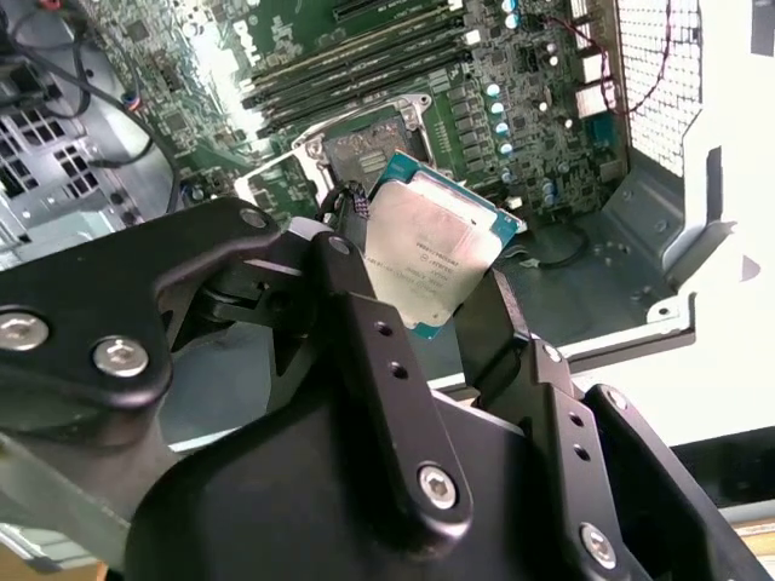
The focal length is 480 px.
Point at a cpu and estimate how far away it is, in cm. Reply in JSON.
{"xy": [435, 248], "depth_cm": 15.2}
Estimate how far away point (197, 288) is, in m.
0.094
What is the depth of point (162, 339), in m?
0.070
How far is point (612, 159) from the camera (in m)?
0.331
